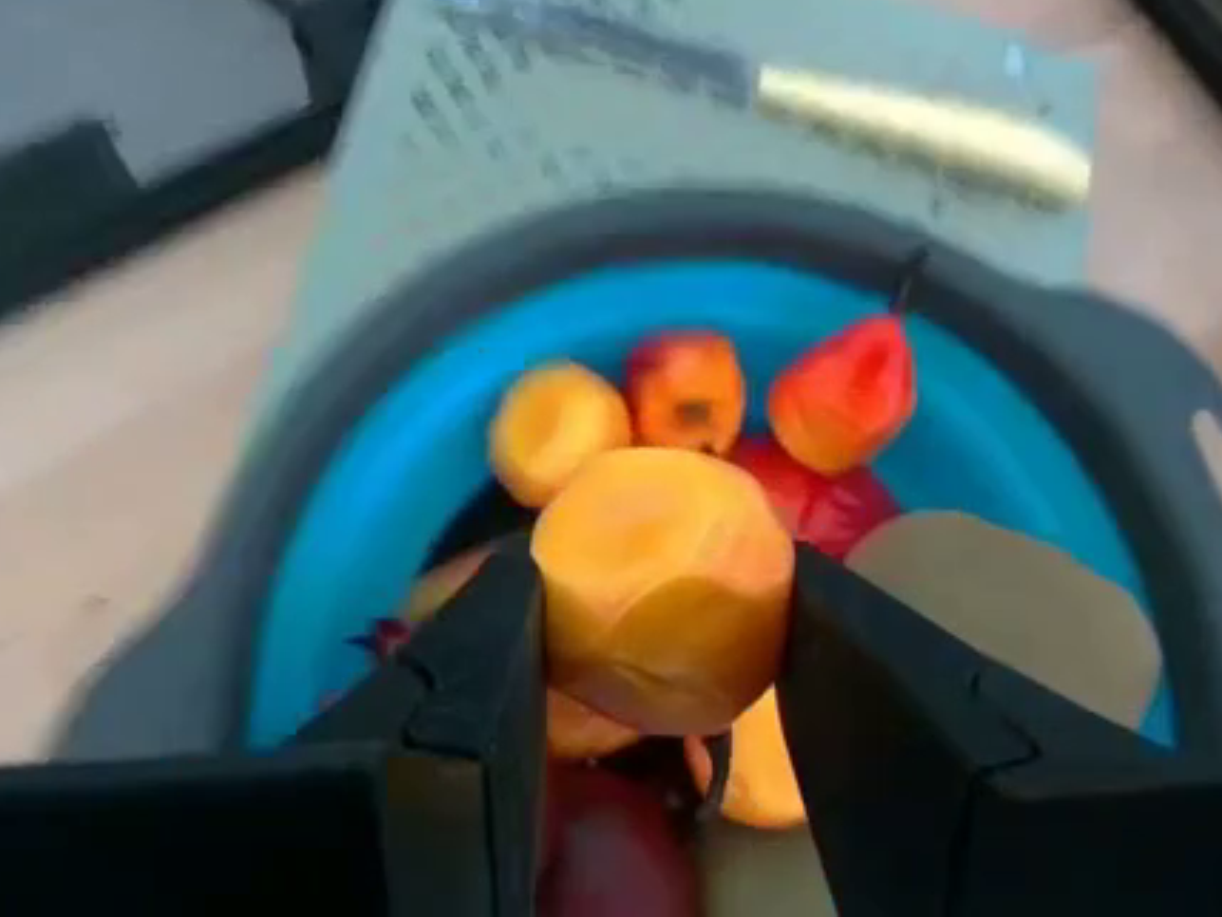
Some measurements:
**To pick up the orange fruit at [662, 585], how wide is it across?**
2.5 centimetres

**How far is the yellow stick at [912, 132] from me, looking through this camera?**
28.8 centimetres

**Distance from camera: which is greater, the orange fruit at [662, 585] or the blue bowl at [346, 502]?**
The blue bowl

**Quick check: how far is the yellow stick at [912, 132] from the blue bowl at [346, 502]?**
21.4 centimetres

